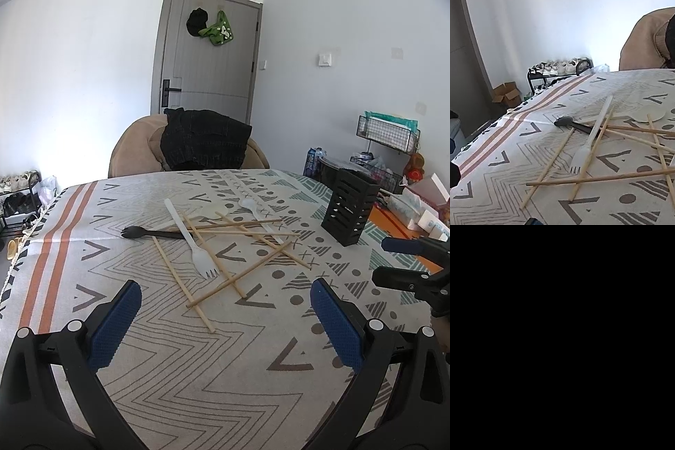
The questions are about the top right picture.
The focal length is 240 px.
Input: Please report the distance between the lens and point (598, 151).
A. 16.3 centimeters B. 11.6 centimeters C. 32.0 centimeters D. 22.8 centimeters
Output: C
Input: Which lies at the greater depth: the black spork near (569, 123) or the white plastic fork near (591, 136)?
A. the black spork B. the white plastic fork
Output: A
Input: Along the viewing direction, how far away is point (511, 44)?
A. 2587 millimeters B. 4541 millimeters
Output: A
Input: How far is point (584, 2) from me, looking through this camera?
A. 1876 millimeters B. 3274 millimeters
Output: A
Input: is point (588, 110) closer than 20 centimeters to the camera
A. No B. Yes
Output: A
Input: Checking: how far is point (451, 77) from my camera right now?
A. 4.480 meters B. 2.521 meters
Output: B
